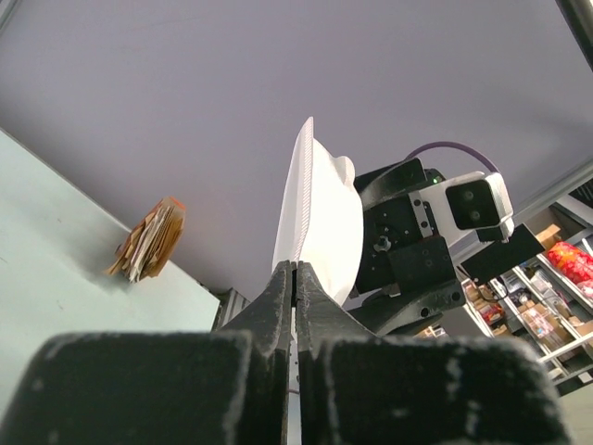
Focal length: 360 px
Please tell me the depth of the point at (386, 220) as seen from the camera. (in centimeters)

32.7 cm

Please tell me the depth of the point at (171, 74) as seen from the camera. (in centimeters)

72.5 cm

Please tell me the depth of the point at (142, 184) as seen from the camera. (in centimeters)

83.4 cm

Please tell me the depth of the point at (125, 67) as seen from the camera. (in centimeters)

71.9 cm

